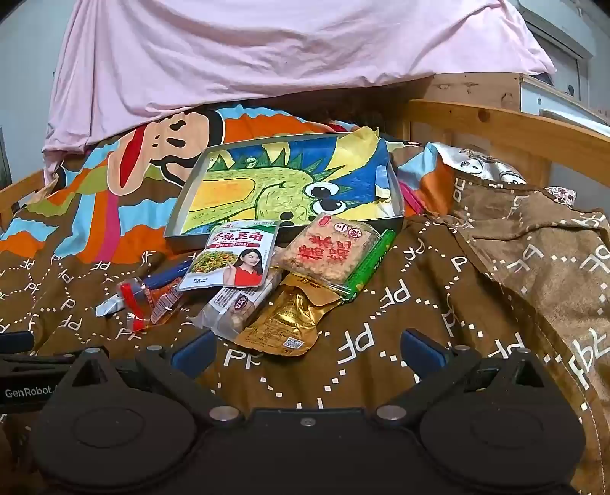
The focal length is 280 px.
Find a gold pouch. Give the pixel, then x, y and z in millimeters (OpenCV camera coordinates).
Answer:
(282, 324), at (-22, 53, 243)

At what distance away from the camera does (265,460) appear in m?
0.043

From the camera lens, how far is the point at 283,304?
0.880 ft

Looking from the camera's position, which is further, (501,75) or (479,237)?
(501,75)

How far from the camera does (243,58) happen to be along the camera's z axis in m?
0.566

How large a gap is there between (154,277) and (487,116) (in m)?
0.558

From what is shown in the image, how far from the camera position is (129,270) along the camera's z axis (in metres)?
0.374

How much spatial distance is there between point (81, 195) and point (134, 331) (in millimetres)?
429

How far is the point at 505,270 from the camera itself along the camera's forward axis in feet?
0.672

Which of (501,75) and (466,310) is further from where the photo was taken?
(501,75)

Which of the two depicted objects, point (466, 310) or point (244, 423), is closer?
point (244, 423)

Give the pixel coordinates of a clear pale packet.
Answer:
[232,308]

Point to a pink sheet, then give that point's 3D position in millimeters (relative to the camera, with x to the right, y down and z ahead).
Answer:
[266,45], at (-99, -531, 543)

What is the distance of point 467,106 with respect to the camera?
38.9 centimetres

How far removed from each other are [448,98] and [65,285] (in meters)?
0.775

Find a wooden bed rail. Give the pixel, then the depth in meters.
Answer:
(514, 122), 0.294 meters

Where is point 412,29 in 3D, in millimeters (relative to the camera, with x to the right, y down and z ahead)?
(247, -550, 467)

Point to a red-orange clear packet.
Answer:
(152, 302)

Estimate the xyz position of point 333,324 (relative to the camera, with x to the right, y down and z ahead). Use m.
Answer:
(0.023, 0.053, 0.243)

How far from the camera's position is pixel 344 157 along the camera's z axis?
20.31 inches

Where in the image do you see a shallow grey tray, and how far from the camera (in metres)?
(178,221), 0.440 metres

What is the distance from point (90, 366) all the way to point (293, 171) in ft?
1.592

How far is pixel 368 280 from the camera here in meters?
0.290
